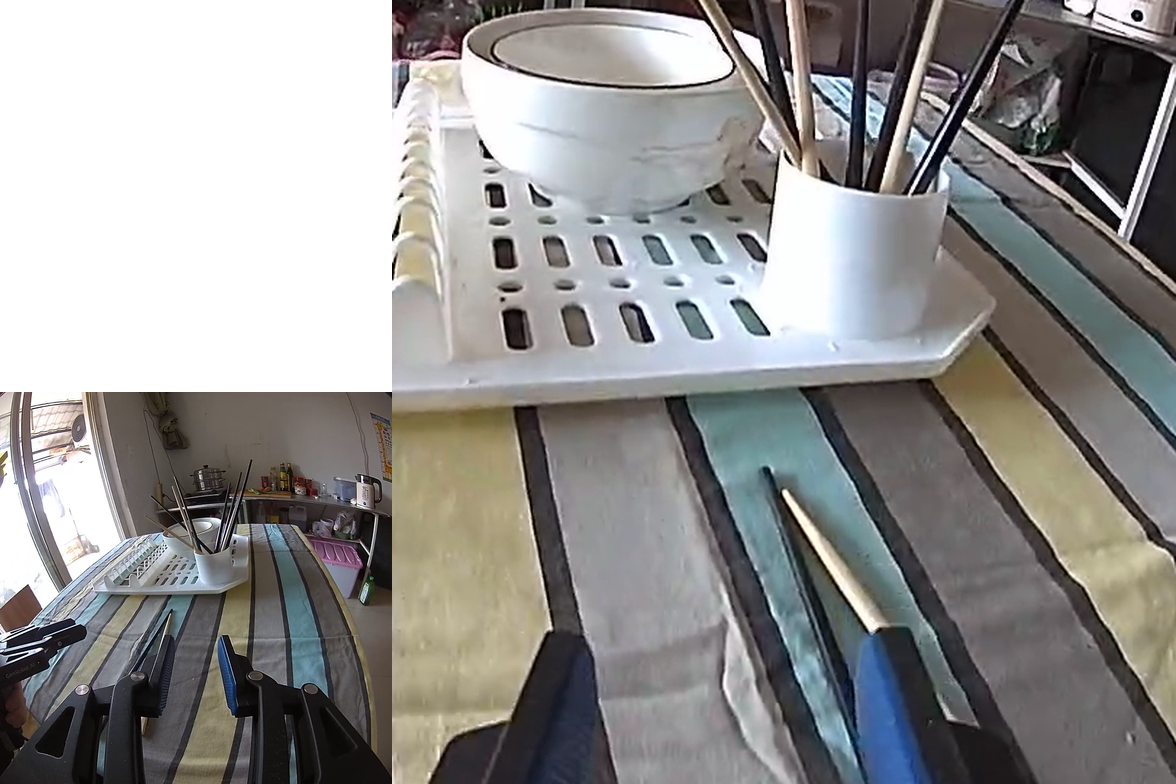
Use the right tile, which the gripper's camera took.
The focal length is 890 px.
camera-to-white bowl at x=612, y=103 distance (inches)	13.6
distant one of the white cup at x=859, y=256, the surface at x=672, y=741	white cup at x=859, y=256
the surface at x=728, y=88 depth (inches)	14.5
